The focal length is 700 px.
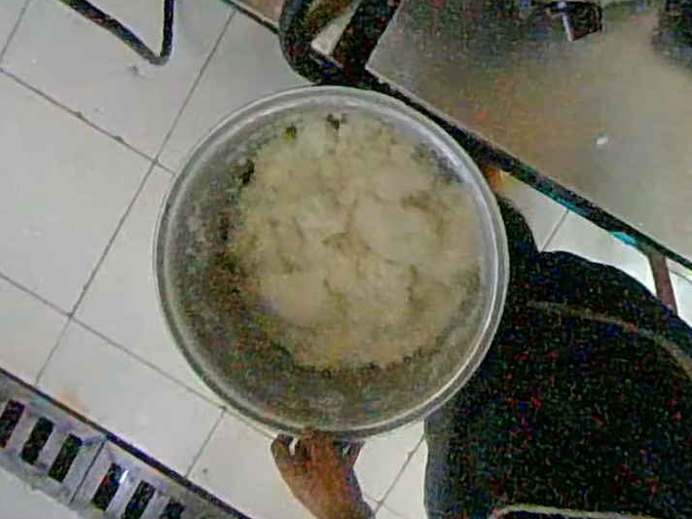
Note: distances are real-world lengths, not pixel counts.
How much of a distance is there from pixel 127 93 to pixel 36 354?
590 millimetres

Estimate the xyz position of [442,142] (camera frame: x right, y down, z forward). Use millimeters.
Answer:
(92, -112, 652)

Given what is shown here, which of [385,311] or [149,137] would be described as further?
[149,137]

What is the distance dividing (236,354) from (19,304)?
0.942 metres

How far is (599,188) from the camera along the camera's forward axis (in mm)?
600

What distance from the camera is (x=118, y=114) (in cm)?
147.9

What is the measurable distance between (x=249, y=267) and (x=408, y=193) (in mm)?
214

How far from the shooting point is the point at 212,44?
1.399 metres

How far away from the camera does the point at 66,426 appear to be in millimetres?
1546

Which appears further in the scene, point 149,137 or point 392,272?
point 149,137

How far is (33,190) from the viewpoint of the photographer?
1.488 metres

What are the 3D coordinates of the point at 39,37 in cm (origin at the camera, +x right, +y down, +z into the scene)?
(-63.0, -46.0, 143.6)

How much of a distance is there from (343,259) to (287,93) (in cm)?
22.0

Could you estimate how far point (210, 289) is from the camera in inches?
31.08

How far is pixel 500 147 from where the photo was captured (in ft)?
2.021

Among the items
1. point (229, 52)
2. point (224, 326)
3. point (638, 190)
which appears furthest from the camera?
point (229, 52)

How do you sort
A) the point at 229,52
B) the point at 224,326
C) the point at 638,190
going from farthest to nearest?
the point at 229,52, the point at 224,326, the point at 638,190

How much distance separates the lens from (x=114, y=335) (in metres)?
1.499

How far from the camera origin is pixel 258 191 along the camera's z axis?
0.846 metres

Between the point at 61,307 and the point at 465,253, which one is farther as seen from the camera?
the point at 61,307

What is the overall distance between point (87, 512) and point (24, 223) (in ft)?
2.093

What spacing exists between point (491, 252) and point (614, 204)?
0.126 meters

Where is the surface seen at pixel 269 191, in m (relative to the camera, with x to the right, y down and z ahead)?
(-0.092, -0.084, 0.846)
